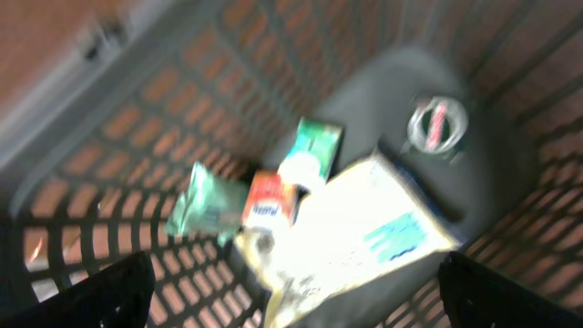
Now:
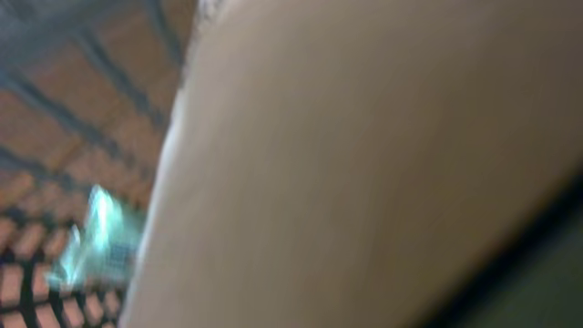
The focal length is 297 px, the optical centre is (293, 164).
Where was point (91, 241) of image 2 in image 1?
[193, 205]
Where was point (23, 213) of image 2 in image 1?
[146, 187]
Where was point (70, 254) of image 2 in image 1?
[179, 211]
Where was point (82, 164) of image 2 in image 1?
[178, 148]
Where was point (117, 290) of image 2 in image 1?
[216, 239]
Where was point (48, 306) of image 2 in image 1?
[172, 251]
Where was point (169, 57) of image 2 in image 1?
[232, 54]
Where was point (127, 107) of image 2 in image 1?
[205, 100]
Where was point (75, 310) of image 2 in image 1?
[189, 254]
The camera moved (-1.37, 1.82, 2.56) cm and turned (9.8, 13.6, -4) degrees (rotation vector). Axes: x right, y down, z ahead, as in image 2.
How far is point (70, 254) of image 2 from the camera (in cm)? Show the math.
In image 1: (179, 211)
Lens distortion: small
Without the rotation = (179, 211) rotated by (-9.8, -13.6, 4) degrees = (74, 263)
Disparity in y = 263 - 254 = 9 px, too small to triangulate
Depth: about 22.8 cm
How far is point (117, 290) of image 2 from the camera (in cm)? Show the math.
In image 1: (216, 239)
Lens distortion: small
Without the rotation = (216, 239) rotated by (-9.8, -13.6, 4) degrees = (118, 298)
Disparity in y = 298 - 290 = 8 px, too small to triangulate
Depth: about 29.7 cm
